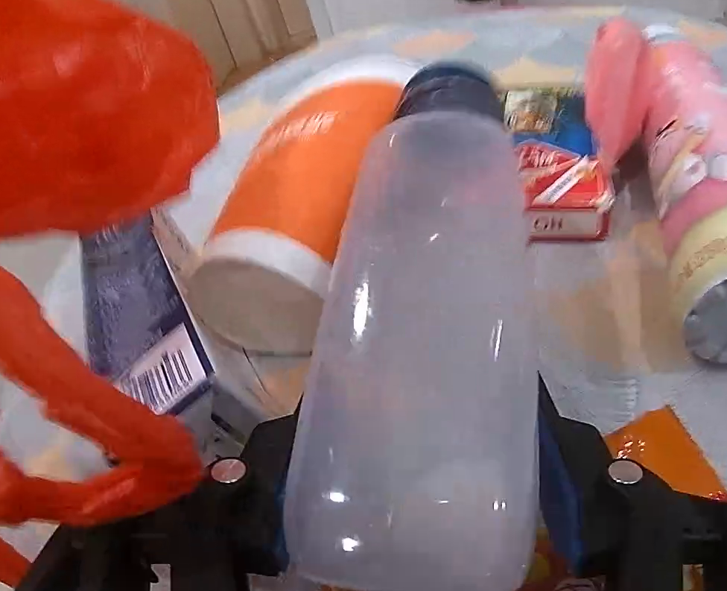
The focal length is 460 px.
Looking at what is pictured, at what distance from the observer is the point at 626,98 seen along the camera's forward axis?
125 mm

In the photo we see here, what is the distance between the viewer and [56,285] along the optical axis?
25.6 cm

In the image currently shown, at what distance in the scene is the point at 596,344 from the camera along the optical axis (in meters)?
0.126

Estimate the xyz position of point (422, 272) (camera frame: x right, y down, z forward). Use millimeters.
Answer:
(12, -5, 89)

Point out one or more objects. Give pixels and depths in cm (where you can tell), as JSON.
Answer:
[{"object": "red box", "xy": [559, 195], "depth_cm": 14.3}, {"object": "clear plastic bottle", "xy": [421, 311]}, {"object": "orange cup", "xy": [296, 191], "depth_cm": 14.1}, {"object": "blue packet", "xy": [146, 311]}, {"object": "pink can", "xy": [719, 206], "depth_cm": 8.6}]

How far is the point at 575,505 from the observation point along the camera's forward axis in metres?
0.067

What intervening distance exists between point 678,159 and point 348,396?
0.112 meters

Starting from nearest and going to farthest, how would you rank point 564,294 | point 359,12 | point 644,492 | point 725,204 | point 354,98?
1. point 644,492
2. point 725,204
3. point 564,294
4. point 354,98
5. point 359,12

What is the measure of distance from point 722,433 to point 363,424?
100 mm

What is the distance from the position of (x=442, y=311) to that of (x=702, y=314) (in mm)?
67

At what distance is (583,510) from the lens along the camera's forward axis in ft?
0.215

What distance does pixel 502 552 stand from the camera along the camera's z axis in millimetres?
71

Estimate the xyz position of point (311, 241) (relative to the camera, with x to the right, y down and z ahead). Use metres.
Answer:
(-0.015, -0.016, 0.134)

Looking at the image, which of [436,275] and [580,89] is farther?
[580,89]

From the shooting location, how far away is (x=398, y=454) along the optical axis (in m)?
0.077

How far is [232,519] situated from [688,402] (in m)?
0.119

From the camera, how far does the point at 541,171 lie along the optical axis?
152mm

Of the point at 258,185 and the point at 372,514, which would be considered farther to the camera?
the point at 258,185
